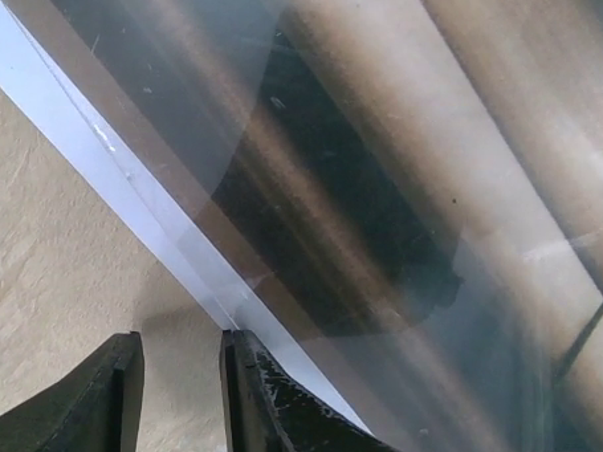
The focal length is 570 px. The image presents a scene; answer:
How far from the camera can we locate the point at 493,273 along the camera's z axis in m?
0.14

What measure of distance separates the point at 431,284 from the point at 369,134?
0.129 feet

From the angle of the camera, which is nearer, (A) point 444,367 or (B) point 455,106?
(B) point 455,106

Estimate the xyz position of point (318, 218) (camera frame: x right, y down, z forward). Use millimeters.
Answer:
(3, -2, 136)

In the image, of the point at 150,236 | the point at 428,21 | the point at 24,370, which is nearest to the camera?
the point at 428,21

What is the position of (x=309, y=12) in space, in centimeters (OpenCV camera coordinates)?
(0.1, -4.3, 11.8)

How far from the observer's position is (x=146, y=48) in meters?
0.12

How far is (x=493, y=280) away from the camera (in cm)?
13.9

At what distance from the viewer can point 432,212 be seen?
133 millimetres

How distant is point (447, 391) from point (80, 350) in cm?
10.1

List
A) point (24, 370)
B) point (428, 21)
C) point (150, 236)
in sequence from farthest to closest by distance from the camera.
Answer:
point (24, 370) → point (150, 236) → point (428, 21)

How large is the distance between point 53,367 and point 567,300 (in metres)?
0.14

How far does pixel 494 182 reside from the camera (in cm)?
12.9

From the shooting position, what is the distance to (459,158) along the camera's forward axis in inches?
5.03

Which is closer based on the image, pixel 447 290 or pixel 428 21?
pixel 428 21

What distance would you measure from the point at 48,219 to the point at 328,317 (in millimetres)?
76

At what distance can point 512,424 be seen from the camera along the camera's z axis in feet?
0.51

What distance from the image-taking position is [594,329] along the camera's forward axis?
0.465 ft

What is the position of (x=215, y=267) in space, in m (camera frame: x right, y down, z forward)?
(-0.022, 0.010, 0.142)

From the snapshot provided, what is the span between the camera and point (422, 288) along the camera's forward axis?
14.1cm

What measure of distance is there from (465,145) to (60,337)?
117mm

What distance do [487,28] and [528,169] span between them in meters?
0.03
